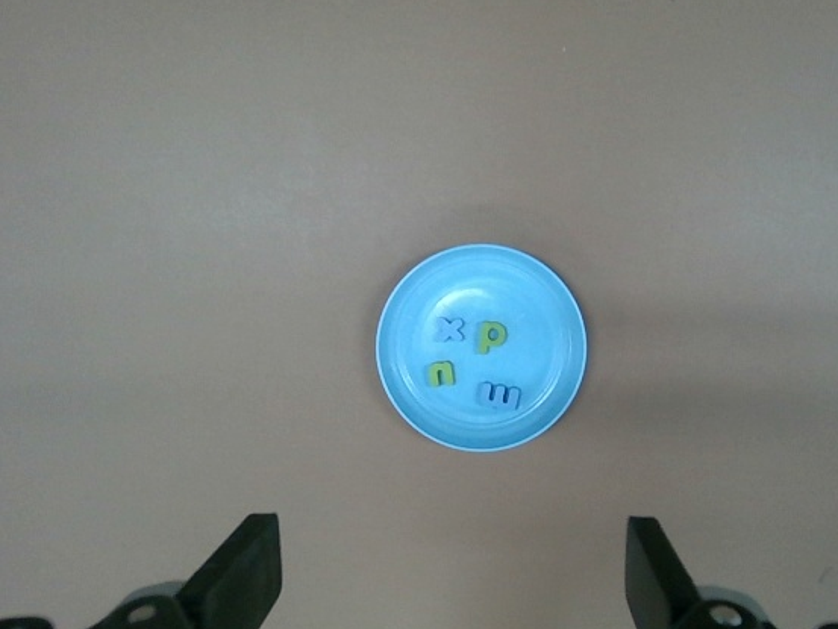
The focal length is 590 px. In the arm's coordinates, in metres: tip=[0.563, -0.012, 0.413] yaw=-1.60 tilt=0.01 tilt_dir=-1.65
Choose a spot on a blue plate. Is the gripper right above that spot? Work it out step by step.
Blue plate: pixel (481, 349)
Spot straight below the gripper: (473, 353)
Error right in the image ≈ 0.008 m
Error up in the image ≈ 0.004 m
Image right, in the arm's axes = (cos(yaw), sin(yaw)) = (cos(-1.60), sin(-1.60)) = (-0.029, -1.000)
Image up, in the arm's axes = (-sin(yaw), cos(yaw)) = (1.000, -0.029)
Move = error right · image right + error up · image up = 0.008 · (-0.029, -1.000) + 0.004 · (1.000, -0.029) = (0.004, -0.008) m
New position = tip + move = (0.563, -0.012) + (0.004, -0.008) = (0.567, -0.020) m
Length of the move = √(0.004² + (-0.008)²) = 0.009 m
Lined up (within 0.02 m)? 0.009 < 0.02, so yes
